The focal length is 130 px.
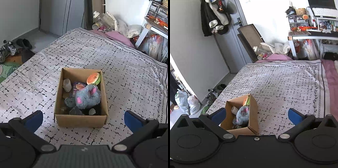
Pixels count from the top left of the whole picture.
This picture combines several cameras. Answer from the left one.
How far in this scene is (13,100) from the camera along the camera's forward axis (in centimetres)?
41.1

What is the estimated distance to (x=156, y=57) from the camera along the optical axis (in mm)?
1047

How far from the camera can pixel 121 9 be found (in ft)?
3.539

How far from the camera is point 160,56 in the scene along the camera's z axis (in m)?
1.039

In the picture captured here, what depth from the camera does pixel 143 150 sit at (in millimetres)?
54

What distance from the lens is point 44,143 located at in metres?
0.063

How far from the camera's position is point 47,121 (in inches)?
15.49

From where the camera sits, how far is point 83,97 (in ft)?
1.275

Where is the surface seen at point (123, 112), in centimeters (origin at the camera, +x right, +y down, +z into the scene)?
(14.9, 10.9, 45.0)

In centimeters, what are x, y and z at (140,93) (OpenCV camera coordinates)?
(26.1, 4.6, 53.2)

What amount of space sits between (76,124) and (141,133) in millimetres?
309

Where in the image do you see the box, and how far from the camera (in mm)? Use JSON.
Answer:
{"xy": [81, 121], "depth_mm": 344}

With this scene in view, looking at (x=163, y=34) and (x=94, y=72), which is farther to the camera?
(x=163, y=34)

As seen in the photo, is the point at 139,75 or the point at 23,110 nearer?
the point at 23,110

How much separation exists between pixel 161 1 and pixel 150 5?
13.2 cm

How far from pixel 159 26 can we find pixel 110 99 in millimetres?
757

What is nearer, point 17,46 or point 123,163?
point 123,163

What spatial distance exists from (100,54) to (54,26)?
1.172m
